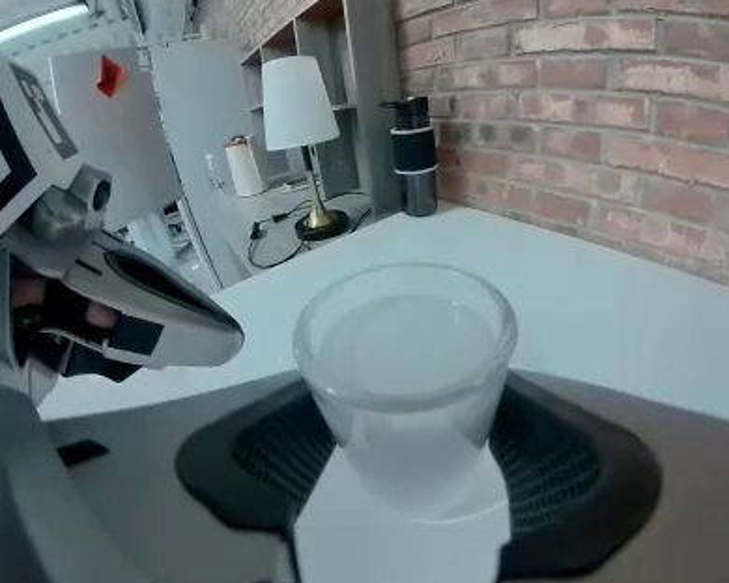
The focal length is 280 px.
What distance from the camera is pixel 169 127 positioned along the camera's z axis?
1208 millimetres

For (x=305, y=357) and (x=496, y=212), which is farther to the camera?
(x=496, y=212)

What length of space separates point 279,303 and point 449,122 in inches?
19.23

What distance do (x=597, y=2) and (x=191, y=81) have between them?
1725 mm

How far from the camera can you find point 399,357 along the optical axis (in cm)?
7.3

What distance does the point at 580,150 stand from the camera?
12.98 inches

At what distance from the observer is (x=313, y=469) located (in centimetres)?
9.1

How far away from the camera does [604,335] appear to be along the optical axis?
25.6cm

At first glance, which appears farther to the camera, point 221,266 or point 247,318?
point 221,266

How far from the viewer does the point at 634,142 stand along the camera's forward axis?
0.255 meters

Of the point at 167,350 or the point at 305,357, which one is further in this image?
the point at 167,350

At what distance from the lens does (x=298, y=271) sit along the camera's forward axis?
0.485 meters

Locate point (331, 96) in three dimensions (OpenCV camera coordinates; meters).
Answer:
(-0.114, -0.561, 0.708)

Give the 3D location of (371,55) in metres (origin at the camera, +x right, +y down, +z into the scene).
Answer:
(-0.003, -0.502, 0.479)

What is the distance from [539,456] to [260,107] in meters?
1.296

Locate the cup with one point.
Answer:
(406, 359)

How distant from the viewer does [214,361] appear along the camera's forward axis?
162mm

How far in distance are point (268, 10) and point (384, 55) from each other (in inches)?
37.37
